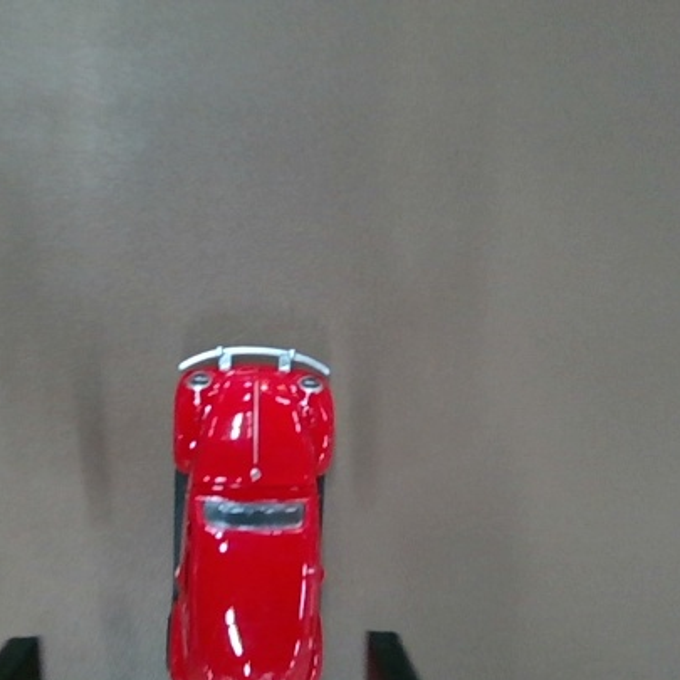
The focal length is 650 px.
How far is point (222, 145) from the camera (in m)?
0.186
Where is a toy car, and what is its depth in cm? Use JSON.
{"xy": [254, 410], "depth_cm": 16.9}
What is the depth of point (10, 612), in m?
0.198
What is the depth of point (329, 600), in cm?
20.3
